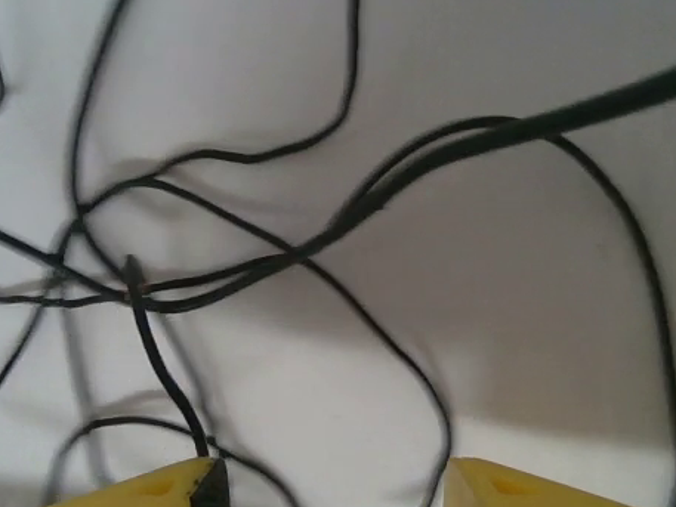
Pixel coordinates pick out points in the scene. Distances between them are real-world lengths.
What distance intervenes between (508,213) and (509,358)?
0.03 meters

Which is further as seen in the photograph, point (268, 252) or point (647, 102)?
point (268, 252)

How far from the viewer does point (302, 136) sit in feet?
0.36

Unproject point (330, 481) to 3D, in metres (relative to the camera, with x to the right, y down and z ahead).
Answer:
(-0.002, 0.046, 0.117)

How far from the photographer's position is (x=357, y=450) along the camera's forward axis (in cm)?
11.5

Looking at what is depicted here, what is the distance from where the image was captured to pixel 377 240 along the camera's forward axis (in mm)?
109

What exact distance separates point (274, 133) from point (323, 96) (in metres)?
0.01

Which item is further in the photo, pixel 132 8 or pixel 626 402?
pixel 132 8

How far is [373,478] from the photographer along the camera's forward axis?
11.4 cm

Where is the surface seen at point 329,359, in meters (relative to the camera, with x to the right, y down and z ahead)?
(-0.002, 0.021, 0.114)

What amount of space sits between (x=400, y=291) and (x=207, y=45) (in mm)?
61

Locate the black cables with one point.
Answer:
(154, 293)

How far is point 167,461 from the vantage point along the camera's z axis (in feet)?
0.42

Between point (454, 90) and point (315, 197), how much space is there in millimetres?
32

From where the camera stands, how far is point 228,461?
124mm

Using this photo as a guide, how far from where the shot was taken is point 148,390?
0.423 ft

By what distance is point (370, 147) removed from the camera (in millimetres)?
107
